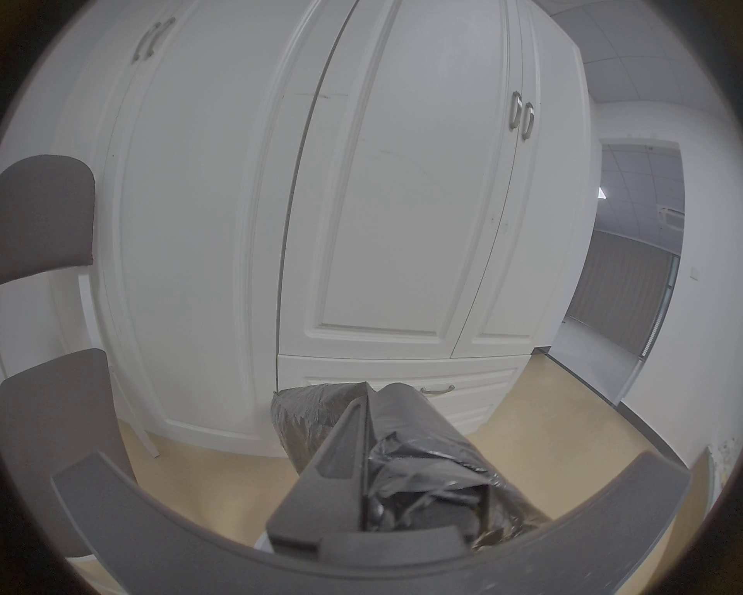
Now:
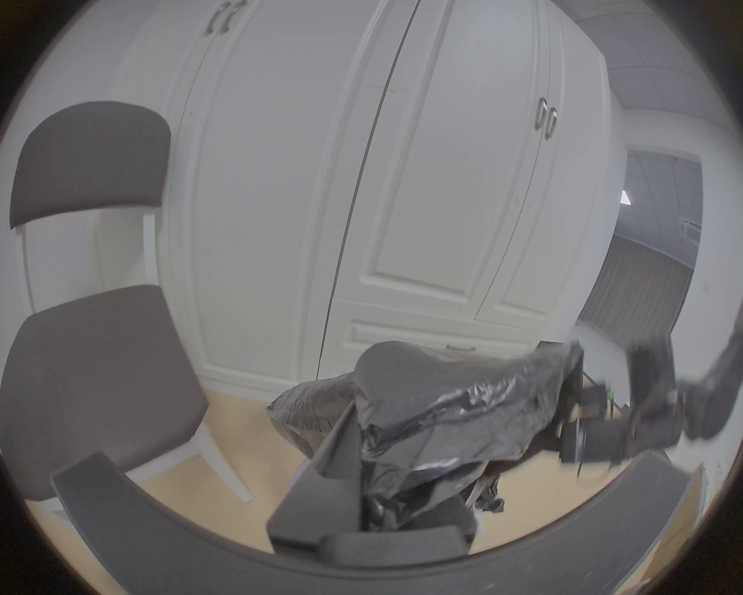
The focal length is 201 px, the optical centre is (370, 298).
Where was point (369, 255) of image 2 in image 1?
[312, 304]
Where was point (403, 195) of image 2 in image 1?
[347, 227]
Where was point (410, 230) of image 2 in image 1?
[360, 270]
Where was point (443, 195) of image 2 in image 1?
[399, 222]
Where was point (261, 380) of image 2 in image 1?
[222, 434]
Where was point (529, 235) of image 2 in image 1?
[509, 257]
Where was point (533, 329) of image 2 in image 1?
[518, 354]
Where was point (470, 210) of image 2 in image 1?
[435, 237]
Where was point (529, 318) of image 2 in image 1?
[514, 344]
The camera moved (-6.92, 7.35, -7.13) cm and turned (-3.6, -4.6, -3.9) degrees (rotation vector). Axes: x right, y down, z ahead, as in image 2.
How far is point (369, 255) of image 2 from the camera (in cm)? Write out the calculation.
Match in image 1: (312, 304)
Lens distortion: small
With the camera's turn undone = (312, 304) rotated by (3.6, 4.6, 3.9) degrees = (329, 288)
Parallax in x = 329 − 369 = -40 px
Pixels from centre = 329 − 370 = -41 px
Depth = (focal length × move right − pixels from centre × move ahead) / parallax = (201 × (-6.92) − (-41) × (-7.13)) / (-40) = (-1390.92 − 292.33) / (-40) = -1683.25 / (-40) = 42.1 cm
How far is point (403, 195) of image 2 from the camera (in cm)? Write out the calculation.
Match in image 1: (347, 227)
Lens distortion: too large to triangulate
Depth by eye ≈ 36.5 cm
